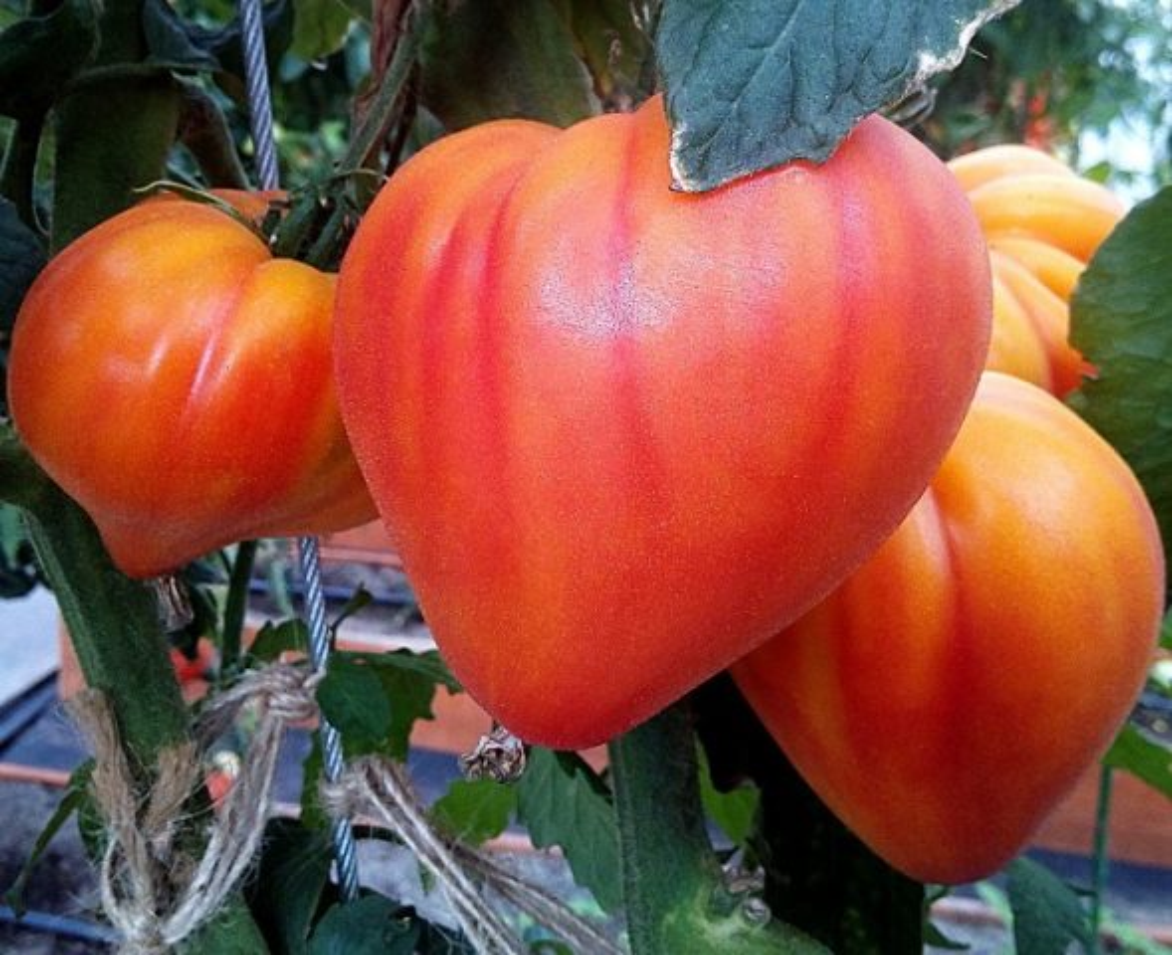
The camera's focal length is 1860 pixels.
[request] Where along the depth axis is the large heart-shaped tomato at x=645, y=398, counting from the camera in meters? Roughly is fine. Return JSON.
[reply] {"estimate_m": 0.28}
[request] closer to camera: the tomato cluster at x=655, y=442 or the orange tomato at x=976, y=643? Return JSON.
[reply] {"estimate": "tomato cluster"}
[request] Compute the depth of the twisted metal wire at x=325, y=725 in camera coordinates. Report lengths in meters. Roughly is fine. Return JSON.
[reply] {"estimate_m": 0.43}
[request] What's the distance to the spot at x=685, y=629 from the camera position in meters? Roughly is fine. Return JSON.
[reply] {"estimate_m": 0.29}
